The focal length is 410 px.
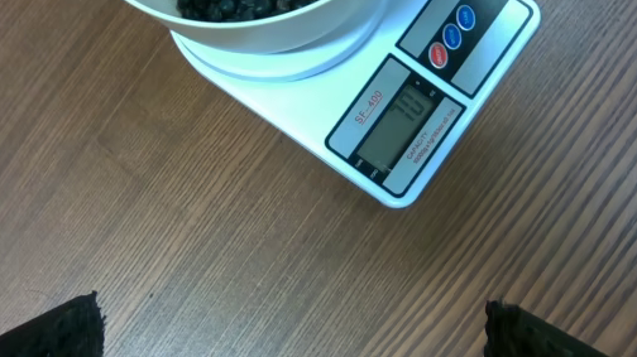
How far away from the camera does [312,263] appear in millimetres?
251

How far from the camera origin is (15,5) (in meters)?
0.295

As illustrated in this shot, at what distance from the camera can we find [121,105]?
0.276 meters

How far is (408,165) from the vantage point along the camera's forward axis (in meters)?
0.238

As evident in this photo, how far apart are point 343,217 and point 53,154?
0.203 metres

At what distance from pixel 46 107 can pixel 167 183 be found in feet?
0.357

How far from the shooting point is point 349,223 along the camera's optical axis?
9.96 inches

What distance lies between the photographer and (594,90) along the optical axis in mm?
254

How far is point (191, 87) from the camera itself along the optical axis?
10.78 inches

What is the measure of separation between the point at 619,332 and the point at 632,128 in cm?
11.9

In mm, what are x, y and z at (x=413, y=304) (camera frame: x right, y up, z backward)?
(56, -74, -244)

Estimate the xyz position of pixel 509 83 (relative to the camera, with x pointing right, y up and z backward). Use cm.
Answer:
(11.9, 5.9, -25.8)

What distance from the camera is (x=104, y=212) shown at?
266mm

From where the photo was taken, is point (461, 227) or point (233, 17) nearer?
point (233, 17)

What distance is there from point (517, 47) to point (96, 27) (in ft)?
0.925

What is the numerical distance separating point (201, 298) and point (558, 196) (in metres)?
0.224

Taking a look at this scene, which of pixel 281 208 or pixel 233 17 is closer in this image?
pixel 233 17

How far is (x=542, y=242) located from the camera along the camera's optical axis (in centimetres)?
24.3

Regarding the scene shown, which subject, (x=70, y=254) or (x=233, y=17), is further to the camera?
(x=70, y=254)

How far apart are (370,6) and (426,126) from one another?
0.074 m

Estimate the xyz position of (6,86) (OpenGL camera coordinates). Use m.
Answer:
(-0.226, 0.067, -0.285)
